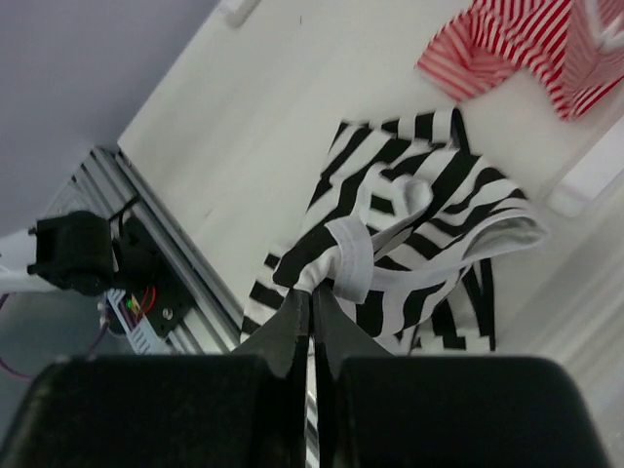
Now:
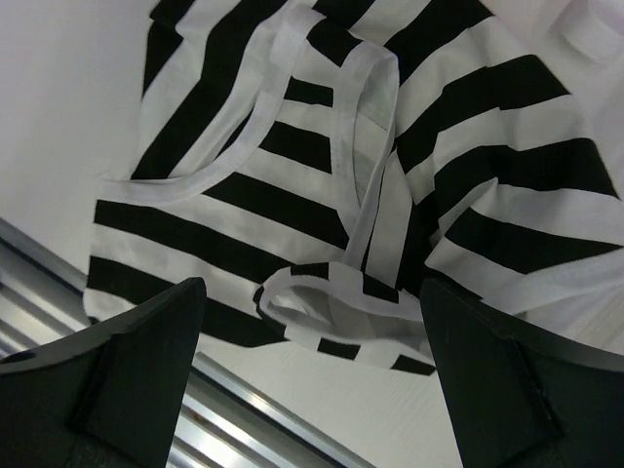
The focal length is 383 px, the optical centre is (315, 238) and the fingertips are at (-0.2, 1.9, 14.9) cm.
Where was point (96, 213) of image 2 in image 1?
[266, 258]
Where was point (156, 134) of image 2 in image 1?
[308, 229]
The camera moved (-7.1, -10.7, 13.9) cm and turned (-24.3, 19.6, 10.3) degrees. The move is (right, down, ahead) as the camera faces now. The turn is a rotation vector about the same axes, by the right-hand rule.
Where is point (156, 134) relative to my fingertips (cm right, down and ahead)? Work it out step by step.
In image 1: (308, 229)
Lens distortion: small
With the camera's turn undone = (308, 229) rotated by (24.3, -19.6, -10.3) degrees = (142, 61)
Shift in y = 61 - 134 = -73 px
Pixels from centre = 61 - 238 = -177 px
Depth = (focal length * move down - pixels from centre * move ahead) / shift = (383 * (-10.7) - (-177) * 13.9) / (-73) = (-4098.1 - (-2460.3)) / (-73) = -1637.8 / (-73) = 22.4 cm
Right of the camera = (x - centre x) * depth / focal length = (156 - 315) * 22.4 / 383 = -9.3 cm
Down from the camera = (y - centre y) * depth / focal length = (134 - 238) * 22.4 / 383 = -6.1 cm
From the fingertips = (right, down, depth) - fingertips = (-9.3, -6.1, 22.4) - (-0.2, 1.9, 14.9) = (-9.1, -8.0, 7.5) cm
Would the fingertips close on that exact spot? no
